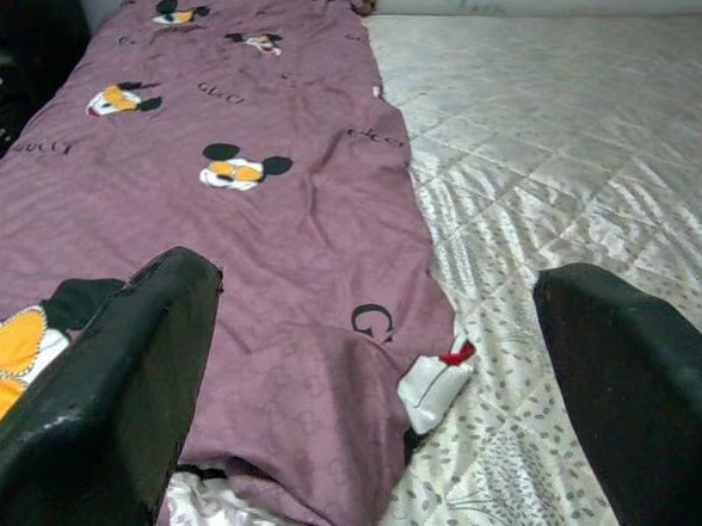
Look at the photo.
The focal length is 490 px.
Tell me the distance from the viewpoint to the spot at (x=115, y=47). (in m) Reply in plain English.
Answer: Roughly 1.007 m.
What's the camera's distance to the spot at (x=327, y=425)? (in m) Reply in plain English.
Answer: It's about 0.317 m away.
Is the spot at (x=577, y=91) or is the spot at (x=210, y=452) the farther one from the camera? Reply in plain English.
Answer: The spot at (x=577, y=91) is further away.
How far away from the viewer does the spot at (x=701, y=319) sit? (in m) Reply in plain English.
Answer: Looks like 0.545 m.
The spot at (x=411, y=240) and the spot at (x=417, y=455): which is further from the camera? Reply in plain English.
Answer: The spot at (x=411, y=240) is further away.
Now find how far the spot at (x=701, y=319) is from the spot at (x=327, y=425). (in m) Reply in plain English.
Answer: Just about 0.464 m.
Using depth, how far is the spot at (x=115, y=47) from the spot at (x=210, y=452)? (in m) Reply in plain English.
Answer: They're about 1.006 m apart.
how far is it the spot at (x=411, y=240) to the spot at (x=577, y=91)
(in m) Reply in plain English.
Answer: The distance is about 0.645 m.
